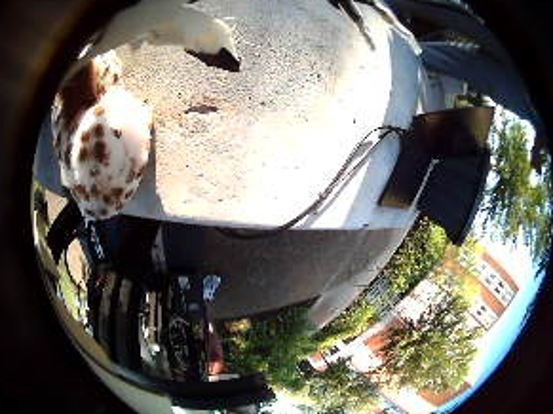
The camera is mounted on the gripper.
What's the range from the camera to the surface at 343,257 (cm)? about 148.9 cm
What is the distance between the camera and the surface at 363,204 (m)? about 0.281 m
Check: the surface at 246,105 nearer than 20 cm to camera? yes
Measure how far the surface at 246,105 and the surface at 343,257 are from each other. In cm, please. about 172.1 cm
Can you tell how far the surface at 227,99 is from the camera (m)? about 0.105 m
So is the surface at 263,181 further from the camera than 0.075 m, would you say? yes
